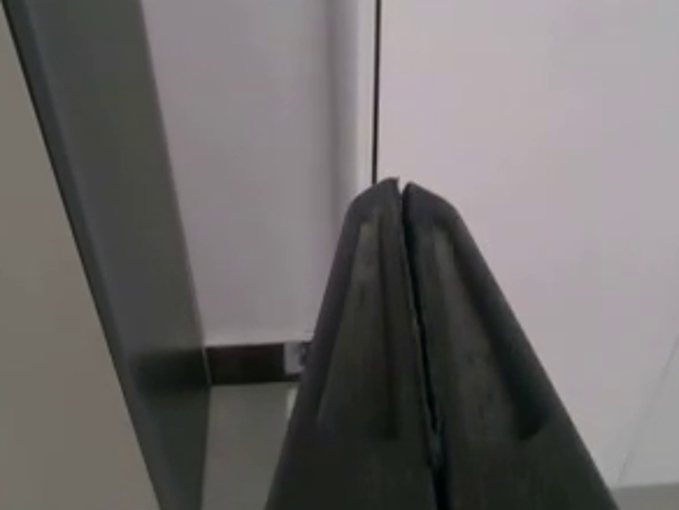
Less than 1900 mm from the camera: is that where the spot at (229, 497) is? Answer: Yep.
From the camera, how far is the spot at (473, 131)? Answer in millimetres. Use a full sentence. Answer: The distance from the camera to the spot at (473, 131) is 511 mm.
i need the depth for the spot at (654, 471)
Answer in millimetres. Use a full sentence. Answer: The spot at (654, 471) lies at roughly 845 mm from the camera.
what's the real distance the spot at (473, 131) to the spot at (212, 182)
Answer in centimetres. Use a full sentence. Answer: The spot at (473, 131) and the spot at (212, 182) sit about 45.3 cm from each other.
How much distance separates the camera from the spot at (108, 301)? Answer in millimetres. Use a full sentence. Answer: The spot at (108, 301) is at a depth of 585 mm.
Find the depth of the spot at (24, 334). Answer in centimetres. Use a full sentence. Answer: The z-distance from the camera to the spot at (24, 334) is 60.0 cm.
